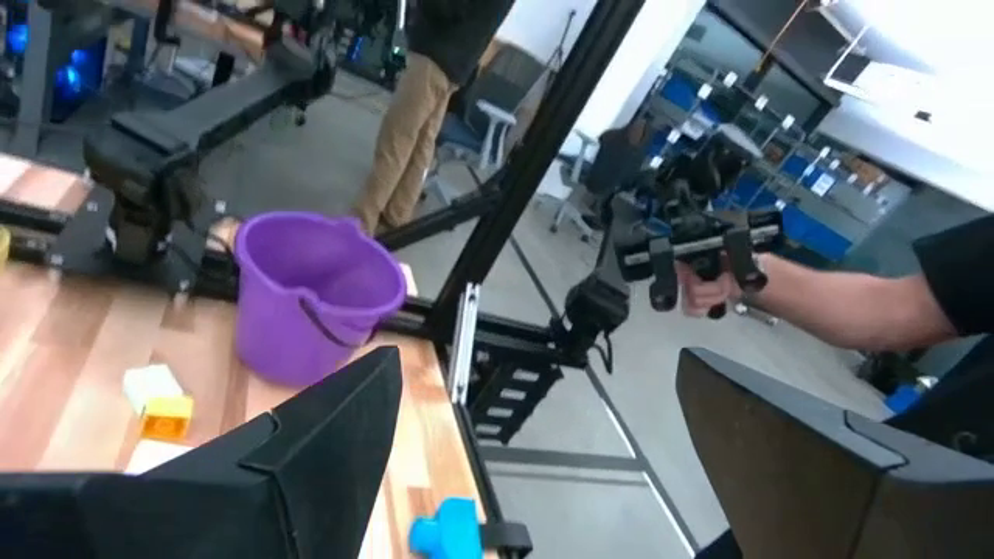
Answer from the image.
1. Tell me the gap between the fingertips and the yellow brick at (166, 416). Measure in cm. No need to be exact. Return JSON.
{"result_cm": 41}
